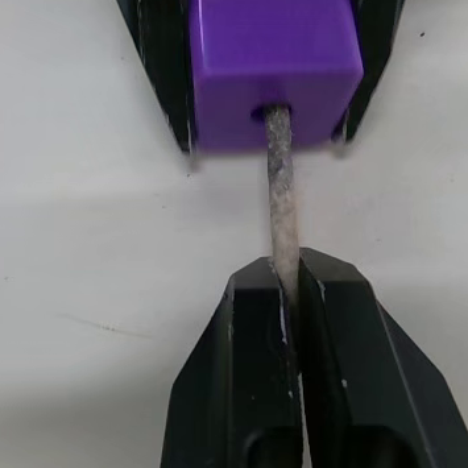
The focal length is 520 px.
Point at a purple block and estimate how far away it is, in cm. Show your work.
Position in the image: (272, 25)
Endpoints: (190, 45), (356, 35)
Apparent size = √((356 - 190)² + (45 - 35)²) = 166 px
True size ≈ 2.9 cm
Depth = focal length · true size / apparent size = 520 · 2.9 / 166 = 9.1 cm
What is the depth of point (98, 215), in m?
0.108
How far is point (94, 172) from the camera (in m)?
0.110
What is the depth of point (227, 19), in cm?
8.6
